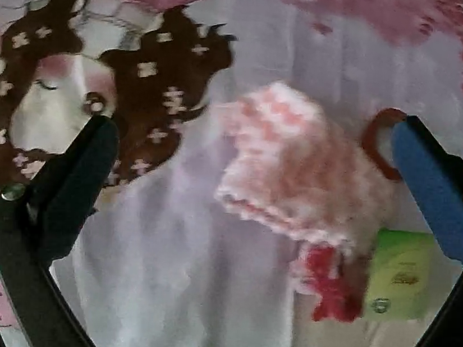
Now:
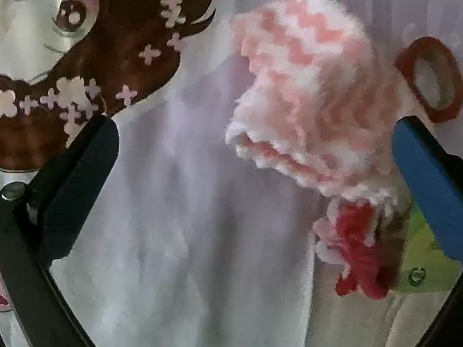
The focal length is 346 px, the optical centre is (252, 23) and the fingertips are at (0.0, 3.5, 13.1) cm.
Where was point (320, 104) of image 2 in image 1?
[282, 172]
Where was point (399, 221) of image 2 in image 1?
[363, 260]
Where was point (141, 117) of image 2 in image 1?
[153, 183]
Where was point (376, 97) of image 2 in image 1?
[335, 164]
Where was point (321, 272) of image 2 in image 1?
[300, 302]
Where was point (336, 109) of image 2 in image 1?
[299, 174]
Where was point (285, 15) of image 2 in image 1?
[261, 103]
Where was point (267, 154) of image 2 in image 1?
[248, 209]
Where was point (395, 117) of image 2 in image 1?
[353, 178]
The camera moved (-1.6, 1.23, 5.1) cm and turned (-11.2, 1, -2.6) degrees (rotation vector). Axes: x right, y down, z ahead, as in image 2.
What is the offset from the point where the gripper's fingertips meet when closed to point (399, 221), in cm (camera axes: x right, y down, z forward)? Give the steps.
Match in image 1: (363, 260)
Lens distortion: too large to triangulate
Depth ≈ 13.7 cm
Right of the camera ≈ 7.2 cm
Down from the camera ≈ 9.6 cm
From the fingertips = (right, down, depth) - fingertips = (7.2, 9.6, 13.7) - (0.0, 3.5, 13.1) = (7.2, 6.1, 0.6) cm
Between the fingers? no
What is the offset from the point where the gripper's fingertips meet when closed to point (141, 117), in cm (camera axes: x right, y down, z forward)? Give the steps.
Match in image 1: (153, 183)
Lens distortion: too large to triangulate
Depth ≈ 15.7 cm
Right of the camera ≈ -5.4 cm
Down from the camera ≈ 4.5 cm
From the fingertips = (right, down, depth) - fingertips = (-5.4, 4.5, 15.7) - (0.0, 3.5, 13.1) = (-5.4, 1.0, 2.6) cm
Between the fingers? no
